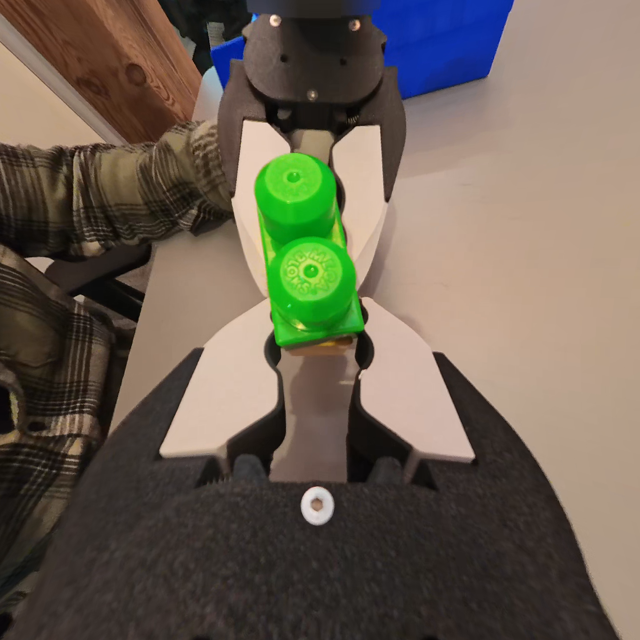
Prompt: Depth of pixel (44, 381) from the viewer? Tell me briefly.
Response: Pixel (44, 381) sits 11.2 in from the camera.

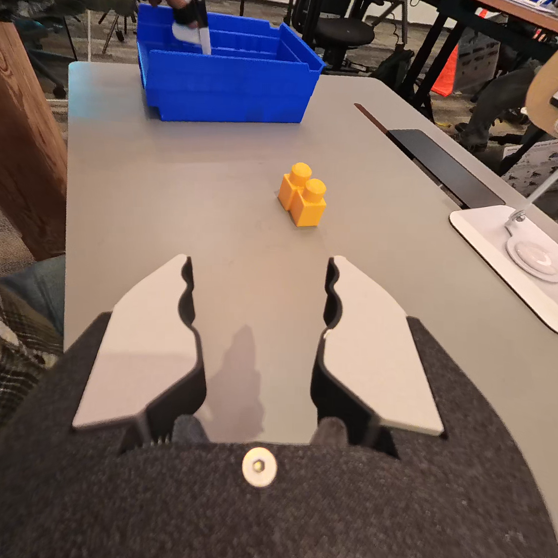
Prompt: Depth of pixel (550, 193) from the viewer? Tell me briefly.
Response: Pixel (550, 193) sits 55.0 in from the camera.

